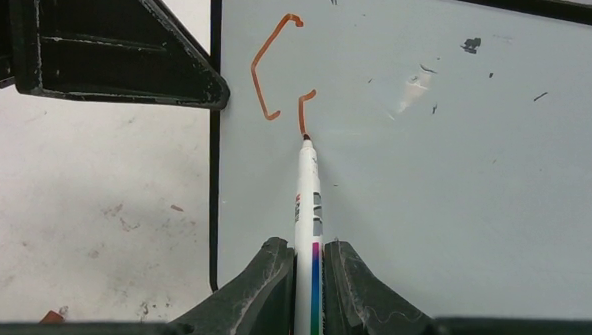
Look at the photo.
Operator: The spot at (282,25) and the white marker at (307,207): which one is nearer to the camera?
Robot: The white marker at (307,207)
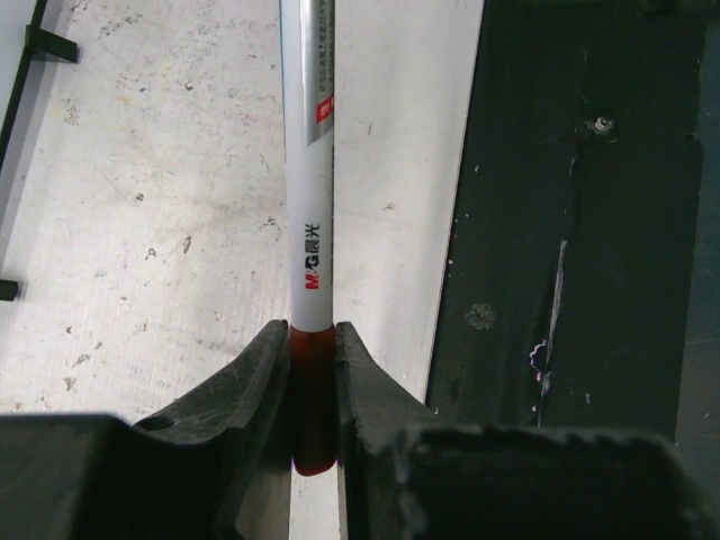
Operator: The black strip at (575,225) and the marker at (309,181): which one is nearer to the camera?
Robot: The marker
